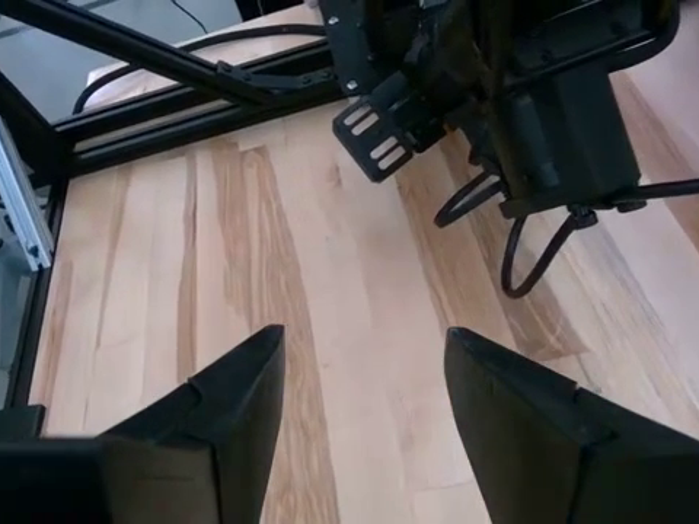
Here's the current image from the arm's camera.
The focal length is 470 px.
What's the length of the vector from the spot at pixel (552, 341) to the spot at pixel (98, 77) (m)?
0.549m.

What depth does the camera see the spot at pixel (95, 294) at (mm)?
393mm.

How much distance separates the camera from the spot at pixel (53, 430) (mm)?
336mm.

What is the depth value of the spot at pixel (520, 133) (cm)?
22.1cm.

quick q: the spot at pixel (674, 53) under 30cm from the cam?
No.

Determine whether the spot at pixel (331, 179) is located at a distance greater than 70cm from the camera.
No.

